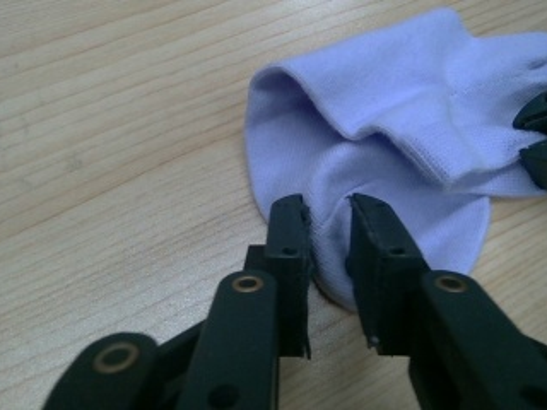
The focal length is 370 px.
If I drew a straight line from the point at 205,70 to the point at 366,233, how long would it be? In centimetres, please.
approximately 10.0 centimetres
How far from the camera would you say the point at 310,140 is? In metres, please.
approximately 0.106 metres
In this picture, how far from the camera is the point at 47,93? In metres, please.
approximately 0.141 metres
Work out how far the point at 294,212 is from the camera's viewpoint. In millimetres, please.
approximately 86 millimetres
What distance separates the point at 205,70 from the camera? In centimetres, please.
approximately 14.5 centimetres
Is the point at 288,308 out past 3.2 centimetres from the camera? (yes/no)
yes
